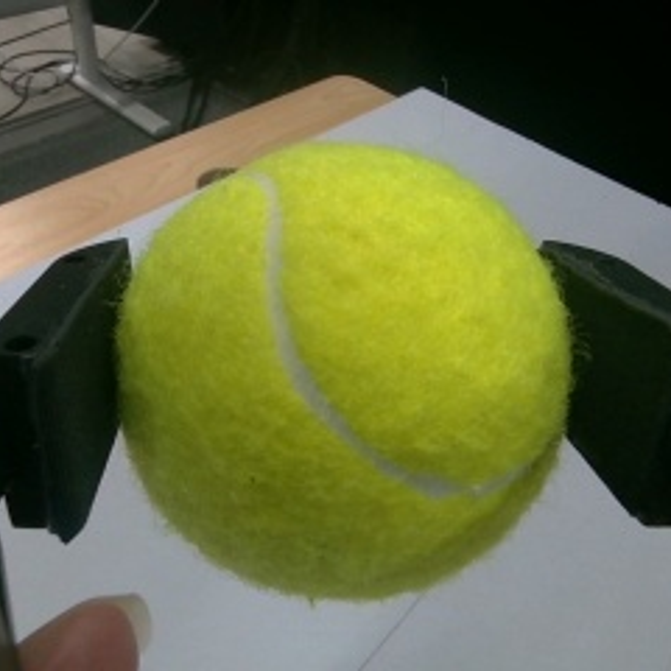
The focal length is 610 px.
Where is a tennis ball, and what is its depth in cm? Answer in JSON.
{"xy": [345, 328], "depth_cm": 7.5}
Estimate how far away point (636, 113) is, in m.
0.912
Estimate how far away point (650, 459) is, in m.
0.083
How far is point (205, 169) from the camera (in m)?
0.523
